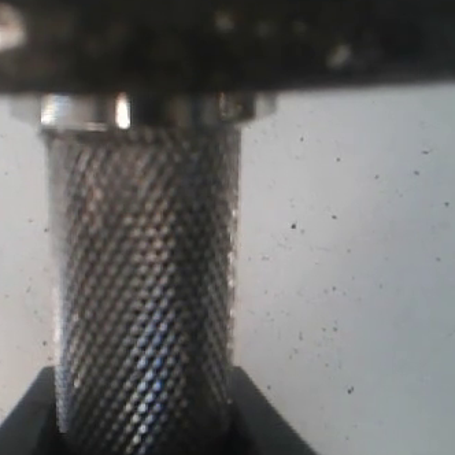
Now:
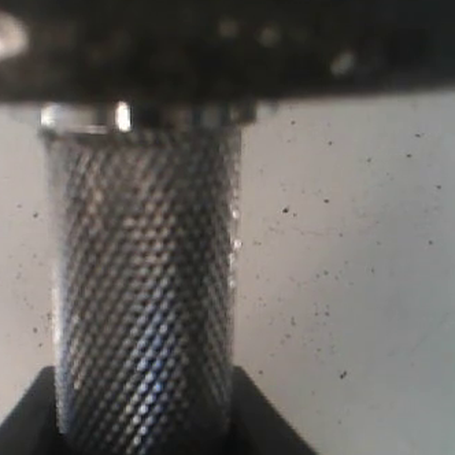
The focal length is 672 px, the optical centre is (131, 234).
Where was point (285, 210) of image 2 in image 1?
[293, 226]
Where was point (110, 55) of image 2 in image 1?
moved
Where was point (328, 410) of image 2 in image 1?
[335, 425]
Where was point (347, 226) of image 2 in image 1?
[355, 242]
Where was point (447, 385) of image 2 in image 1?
[454, 401]
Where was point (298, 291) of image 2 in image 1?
[306, 306]
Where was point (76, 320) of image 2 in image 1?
moved
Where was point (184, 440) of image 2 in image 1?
moved
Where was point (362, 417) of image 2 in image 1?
[369, 432]
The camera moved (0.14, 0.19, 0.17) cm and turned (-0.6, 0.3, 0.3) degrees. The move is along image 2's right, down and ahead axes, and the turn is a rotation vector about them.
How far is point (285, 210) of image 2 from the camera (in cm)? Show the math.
In image 1: (293, 226)
Lens distortion: small
Without the rotation = (293, 226) rotated by (0.6, -0.3, -0.3) degrees = (289, 218)
Parallax in y = 218 - 210 = 8 px, too small to triangulate
Depth ≈ 17.0 cm
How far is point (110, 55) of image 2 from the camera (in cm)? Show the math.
In image 1: it moved, so can't triangulate
Depth ≈ 6.0 cm
